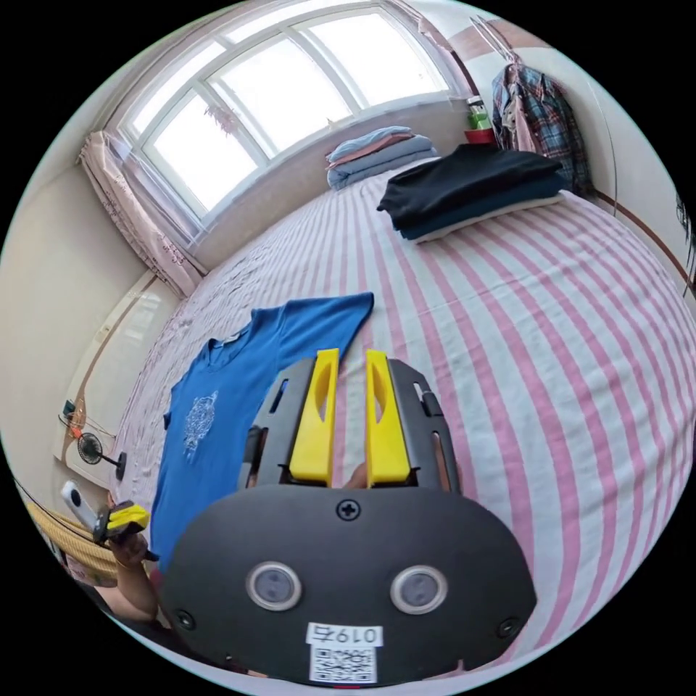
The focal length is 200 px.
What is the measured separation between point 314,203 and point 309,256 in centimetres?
104.3

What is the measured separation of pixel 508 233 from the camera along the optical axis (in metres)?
0.279

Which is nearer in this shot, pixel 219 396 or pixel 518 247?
pixel 518 247

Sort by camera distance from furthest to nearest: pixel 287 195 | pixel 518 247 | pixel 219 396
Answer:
pixel 287 195 > pixel 219 396 > pixel 518 247

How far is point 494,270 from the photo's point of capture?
0.260 metres

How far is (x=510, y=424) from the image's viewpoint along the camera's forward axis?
15.6cm

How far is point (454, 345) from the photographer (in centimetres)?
23.8

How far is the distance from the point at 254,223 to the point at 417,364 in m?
2.472

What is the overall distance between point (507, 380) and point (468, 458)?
9.2 cm

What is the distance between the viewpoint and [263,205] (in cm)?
171.8

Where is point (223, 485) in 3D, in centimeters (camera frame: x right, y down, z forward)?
(-23.7, 24.7, 28.5)

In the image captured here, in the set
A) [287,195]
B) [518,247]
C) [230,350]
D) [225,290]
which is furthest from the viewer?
[287,195]

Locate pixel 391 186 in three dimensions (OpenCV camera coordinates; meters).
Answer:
(0.120, -0.487, 0.473)

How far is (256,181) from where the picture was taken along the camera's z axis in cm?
149.7

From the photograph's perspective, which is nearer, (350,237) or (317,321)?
(317,321)

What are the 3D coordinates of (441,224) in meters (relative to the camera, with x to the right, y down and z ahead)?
(0.183, -0.258, 0.338)

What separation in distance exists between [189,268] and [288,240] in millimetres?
2105

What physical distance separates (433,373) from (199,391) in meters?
0.653

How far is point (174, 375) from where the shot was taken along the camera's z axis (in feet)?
2.773

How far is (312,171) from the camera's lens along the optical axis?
1.499 m

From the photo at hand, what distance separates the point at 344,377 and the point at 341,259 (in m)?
0.380

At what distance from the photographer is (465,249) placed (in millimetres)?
320

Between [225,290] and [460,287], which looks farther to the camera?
[225,290]
